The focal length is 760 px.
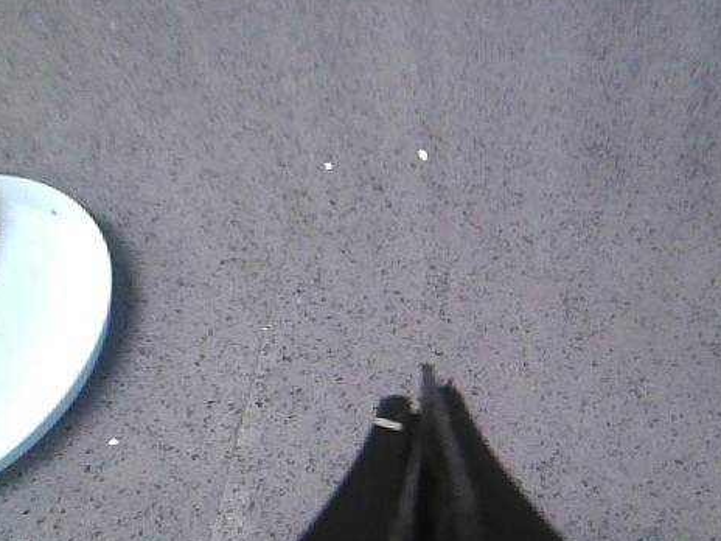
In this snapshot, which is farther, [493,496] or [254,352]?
[254,352]

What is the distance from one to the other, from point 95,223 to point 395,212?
0.162m

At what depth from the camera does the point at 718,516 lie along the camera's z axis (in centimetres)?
29.7

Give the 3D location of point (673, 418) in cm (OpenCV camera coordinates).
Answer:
(13.3, 6.3, 32.1)

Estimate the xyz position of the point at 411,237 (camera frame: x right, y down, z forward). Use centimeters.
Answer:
(2.6, -1.7, 39.2)

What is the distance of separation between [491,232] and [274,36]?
0.212 metres

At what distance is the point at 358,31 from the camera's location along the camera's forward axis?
1.616 ft

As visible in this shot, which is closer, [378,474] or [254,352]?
[378,474]

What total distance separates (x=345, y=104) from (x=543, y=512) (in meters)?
0.258

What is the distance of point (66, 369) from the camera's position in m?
0.359

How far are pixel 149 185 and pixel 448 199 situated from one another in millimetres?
167

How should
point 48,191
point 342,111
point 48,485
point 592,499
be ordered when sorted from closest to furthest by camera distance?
point 592,499, point 48,485, point 48,191, point 342,111

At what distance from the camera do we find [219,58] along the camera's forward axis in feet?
1.612

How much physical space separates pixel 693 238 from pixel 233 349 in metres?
0.231

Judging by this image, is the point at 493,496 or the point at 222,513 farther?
the point at 222,513

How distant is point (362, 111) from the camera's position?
1.477 ft

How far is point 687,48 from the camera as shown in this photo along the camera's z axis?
44.9 cm

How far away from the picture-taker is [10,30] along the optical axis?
1.741 ft

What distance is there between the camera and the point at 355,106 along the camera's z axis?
452 mm

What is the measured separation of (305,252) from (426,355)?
0.285 feet

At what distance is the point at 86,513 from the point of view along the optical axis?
0.330 meters

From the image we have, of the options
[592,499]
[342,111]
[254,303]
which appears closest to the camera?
[592,499]

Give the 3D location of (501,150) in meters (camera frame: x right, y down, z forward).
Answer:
(0.078, -0.067, 0.420)
